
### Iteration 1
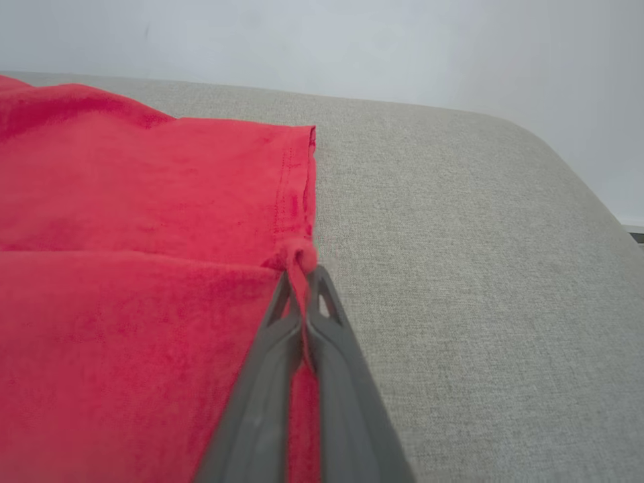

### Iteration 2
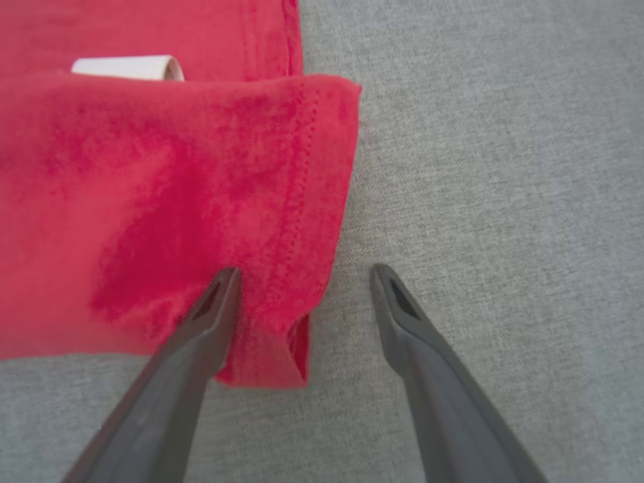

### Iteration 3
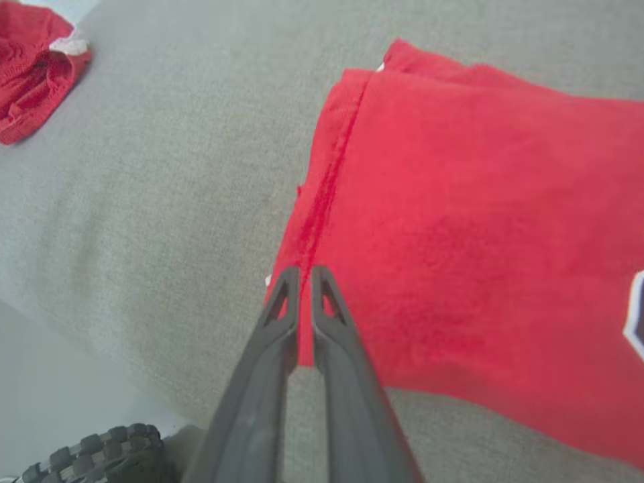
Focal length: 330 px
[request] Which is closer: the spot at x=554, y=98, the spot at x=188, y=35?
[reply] spot at x=554, y=98
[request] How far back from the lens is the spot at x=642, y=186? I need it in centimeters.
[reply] 12.5
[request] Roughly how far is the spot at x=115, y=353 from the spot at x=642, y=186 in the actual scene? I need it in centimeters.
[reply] 30.3
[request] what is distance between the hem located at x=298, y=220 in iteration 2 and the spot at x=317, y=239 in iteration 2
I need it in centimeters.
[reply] 0.8
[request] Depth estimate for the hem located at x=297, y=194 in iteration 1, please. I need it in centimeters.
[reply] 20.6
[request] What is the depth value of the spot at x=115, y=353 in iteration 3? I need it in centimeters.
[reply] 22.4
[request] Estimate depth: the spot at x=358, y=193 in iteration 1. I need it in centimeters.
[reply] 23.0
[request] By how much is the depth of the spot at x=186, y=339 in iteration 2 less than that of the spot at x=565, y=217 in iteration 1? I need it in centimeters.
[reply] 18.8
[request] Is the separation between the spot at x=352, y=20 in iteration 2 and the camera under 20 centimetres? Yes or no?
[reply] yes
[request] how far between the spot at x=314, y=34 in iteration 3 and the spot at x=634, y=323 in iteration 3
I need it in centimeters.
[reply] 27.2
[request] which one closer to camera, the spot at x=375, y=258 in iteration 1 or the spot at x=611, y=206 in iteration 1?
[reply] spot at x=375, y=258 in iteration 1
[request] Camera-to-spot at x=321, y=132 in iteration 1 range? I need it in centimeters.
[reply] 28.3
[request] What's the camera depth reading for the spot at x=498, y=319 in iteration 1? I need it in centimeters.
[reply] 17.8
